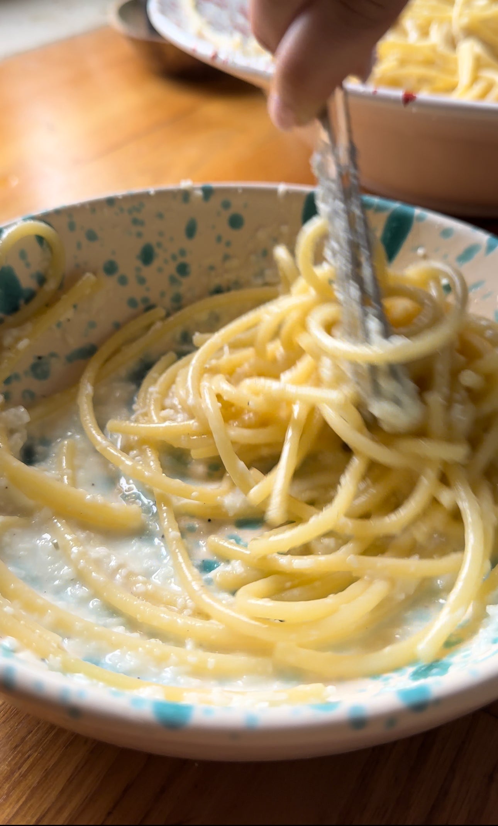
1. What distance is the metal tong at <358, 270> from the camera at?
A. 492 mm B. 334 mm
B.
